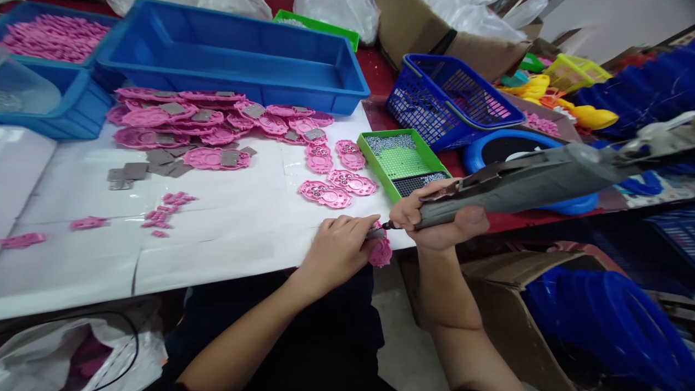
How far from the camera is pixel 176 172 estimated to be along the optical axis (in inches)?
10.43

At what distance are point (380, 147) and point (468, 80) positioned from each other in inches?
11.81

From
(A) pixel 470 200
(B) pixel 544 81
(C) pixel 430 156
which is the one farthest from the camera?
(B) pixel 544 81

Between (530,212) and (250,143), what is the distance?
67.4 cm

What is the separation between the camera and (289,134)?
33.8cm

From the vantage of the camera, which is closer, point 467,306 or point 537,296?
point 467,306

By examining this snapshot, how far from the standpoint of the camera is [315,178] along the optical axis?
32.1cm

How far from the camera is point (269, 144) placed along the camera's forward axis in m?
0.330

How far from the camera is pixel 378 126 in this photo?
0.436m

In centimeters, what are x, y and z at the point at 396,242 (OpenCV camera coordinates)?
(8.8, 11.1, 32.0)

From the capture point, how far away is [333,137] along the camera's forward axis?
0.386m

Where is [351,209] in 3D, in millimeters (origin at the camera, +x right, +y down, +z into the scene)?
(7, 32, 313)

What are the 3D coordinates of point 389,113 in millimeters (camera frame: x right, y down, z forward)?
(111, -289, 470)

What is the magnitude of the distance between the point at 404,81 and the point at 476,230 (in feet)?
1.452

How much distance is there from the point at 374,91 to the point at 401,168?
0.347 metres

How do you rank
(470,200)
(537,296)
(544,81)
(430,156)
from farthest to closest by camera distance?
1. (544,81)
2. (537,296)
3. (430,156)
4. (470,200)

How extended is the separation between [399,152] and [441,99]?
0.452ft

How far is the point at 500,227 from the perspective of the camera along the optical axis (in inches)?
16.15

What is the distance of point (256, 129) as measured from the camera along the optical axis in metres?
0.330

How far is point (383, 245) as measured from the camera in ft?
0.982

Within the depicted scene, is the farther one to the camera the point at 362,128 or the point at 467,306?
the point at 362,128

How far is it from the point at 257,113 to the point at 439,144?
1.253 ft
